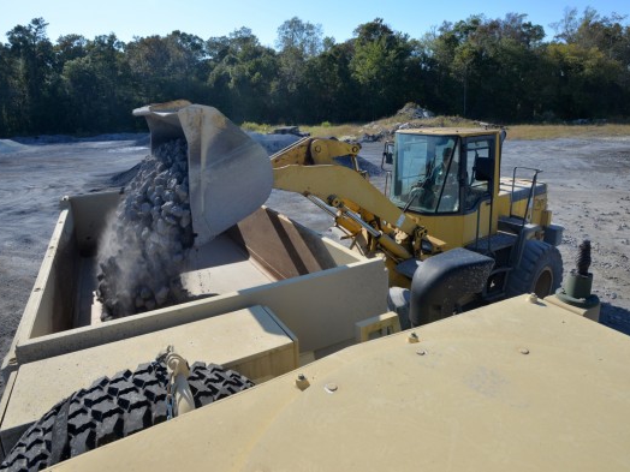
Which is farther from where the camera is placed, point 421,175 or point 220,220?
point 421,175

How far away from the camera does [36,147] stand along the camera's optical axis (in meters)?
30.3

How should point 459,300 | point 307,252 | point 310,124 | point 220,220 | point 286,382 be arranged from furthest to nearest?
point 310,124 → point 307,252 → point 220,220 → point 459,300 → point 286,382

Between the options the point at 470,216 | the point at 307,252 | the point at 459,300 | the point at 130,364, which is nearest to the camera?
the point at 130,364

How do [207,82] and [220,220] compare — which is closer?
[220,220]

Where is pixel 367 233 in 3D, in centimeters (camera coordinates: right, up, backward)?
(57, 3, -522)

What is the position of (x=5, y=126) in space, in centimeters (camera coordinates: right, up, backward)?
(-2407, 852, -3846)

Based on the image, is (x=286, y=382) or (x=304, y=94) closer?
(x=286, y=382)

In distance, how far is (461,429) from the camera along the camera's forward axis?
119 cm

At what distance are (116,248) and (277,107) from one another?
137 ft

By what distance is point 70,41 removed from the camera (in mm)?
47164

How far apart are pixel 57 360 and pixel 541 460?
1991mm

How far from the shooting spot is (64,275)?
405 centimetres

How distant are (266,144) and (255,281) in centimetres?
1451

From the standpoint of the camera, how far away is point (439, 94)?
40.8 metres

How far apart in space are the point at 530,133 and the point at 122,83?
3325 cm

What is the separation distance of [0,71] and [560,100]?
44974 mm

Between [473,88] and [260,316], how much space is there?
137ft

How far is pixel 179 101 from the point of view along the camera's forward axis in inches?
145

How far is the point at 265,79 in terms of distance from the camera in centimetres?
4411

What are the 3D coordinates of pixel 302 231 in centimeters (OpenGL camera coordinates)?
(-10, 4, -404)

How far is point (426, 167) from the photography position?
205 inches

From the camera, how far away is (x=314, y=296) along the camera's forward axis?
282cm
